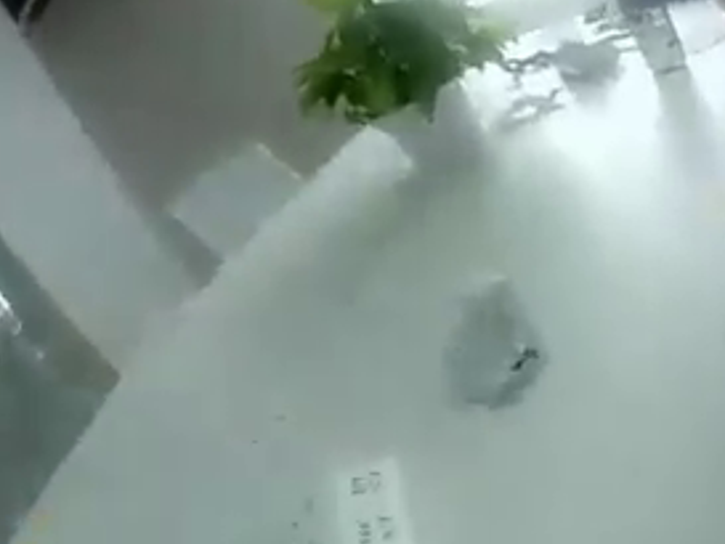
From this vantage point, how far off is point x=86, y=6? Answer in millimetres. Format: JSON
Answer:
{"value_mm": 2399}
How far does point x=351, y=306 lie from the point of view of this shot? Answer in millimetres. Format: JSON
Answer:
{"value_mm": 672}
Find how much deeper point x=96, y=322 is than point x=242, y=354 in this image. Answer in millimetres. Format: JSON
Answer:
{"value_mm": 1674}
